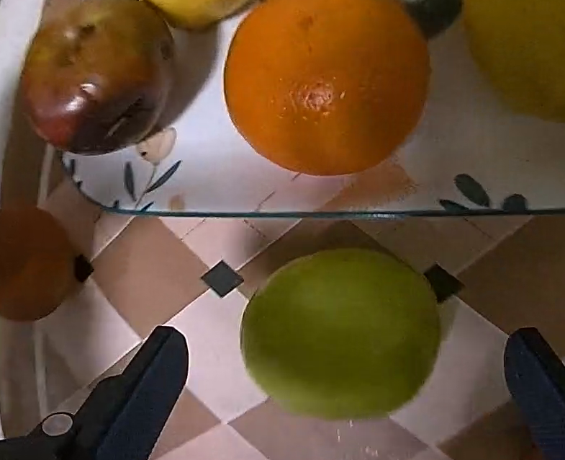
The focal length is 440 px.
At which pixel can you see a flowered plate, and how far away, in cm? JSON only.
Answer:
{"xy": [348, 205], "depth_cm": 13.3}

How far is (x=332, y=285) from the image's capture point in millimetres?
114

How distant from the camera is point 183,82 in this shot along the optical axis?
0.186 meters

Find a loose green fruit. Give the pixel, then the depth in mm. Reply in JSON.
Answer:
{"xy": [341, 334], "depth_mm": 108}

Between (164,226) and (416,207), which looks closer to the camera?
(416,207)

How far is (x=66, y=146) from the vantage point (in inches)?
6.06

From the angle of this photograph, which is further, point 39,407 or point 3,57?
point 3,57

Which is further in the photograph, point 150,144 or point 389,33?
point 150,144

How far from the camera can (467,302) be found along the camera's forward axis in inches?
5.58

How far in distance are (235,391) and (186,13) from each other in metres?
0.149

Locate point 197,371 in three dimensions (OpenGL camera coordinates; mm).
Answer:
(-37, -59, -178)

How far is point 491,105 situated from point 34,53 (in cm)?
17.0

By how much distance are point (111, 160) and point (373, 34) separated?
0.415 ft

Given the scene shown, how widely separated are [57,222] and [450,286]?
177 mm

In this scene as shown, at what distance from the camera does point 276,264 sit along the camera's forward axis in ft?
0.554

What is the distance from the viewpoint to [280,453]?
0.162 m

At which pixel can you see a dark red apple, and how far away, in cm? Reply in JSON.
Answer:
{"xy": [96, 75], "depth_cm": 13.7}

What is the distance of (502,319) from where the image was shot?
0.448 feet

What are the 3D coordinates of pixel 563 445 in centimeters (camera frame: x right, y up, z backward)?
(5.4, -4.5, -6.9)

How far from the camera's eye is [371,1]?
11.0 cm
